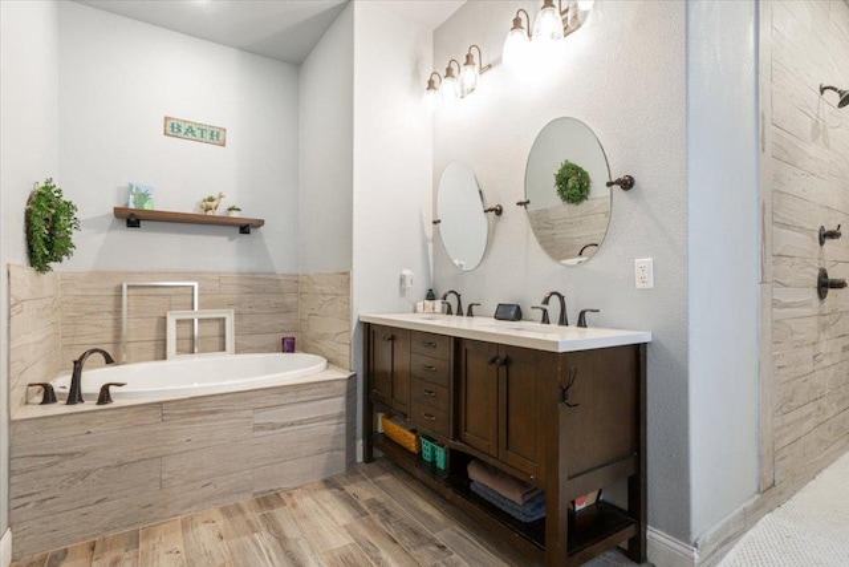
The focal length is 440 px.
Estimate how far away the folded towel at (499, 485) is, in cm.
177.4
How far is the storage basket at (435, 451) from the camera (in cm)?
220.3
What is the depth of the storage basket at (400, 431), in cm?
245.5
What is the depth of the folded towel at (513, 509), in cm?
169.7
